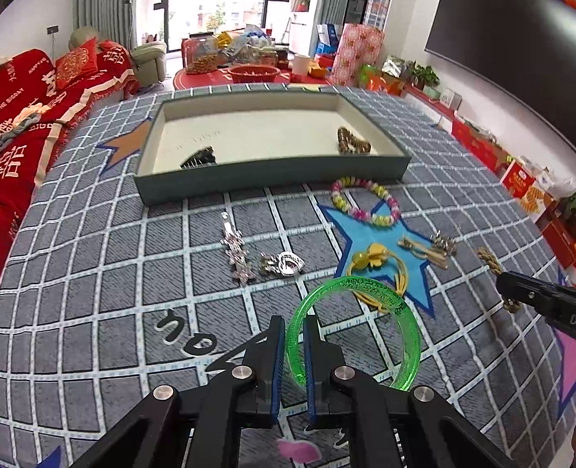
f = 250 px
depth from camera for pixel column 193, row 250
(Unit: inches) approx. 7.4 inches
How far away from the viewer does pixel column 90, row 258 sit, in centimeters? approx. 17.2 centimeters
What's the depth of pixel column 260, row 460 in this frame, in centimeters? approx. 9.8 centimeters
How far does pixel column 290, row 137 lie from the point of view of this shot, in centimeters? approx. 31.2 centimeters
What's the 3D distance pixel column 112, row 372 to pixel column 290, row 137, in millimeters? approx. 310 millimeters
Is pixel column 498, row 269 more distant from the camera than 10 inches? no
